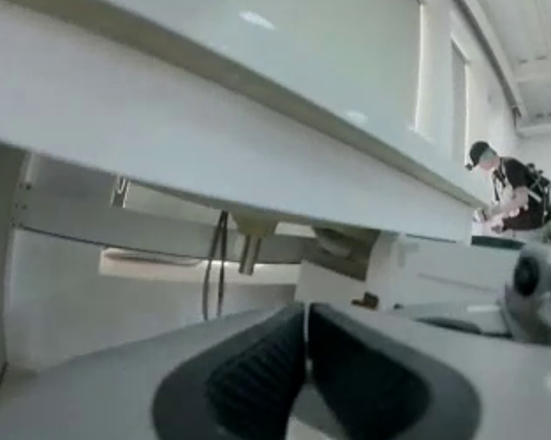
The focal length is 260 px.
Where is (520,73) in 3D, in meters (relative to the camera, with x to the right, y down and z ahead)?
(2.953, -1.657, 2.113)

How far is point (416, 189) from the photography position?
389 millimetres

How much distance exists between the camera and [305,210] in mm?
268

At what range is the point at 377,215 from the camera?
1.114 ft

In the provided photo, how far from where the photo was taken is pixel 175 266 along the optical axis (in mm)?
673

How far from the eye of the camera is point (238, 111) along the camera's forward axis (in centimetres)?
20.7

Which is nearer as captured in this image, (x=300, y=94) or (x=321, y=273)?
(x=300, y=94)

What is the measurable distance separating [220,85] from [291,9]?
1040 mm

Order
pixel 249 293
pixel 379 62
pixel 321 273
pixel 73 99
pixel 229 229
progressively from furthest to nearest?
pixel 379 62 > pixel 249 293 > pixel 229 229 > pixel 321 273 > pixel 73 99

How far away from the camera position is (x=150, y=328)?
2.148ft

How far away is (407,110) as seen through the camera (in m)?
1.449

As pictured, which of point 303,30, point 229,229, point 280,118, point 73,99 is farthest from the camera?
point 303,30

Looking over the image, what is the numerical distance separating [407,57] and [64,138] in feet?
6.193

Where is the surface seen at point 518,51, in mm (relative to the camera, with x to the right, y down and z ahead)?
(2809, -1831, 1941)

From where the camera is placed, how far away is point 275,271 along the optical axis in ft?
2.737

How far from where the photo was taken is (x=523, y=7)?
4.488 ft

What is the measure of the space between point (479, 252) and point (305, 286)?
367 millimetres

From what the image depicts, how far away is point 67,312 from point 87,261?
0.136 meters

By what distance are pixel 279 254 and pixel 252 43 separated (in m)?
0.651

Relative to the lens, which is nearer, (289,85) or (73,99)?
(73,99)

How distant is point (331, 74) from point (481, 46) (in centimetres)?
312.7

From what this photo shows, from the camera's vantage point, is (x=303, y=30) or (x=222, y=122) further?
(x=303, y=30)

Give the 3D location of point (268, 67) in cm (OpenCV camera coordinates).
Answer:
(-0.7, -11.5, 18.0)
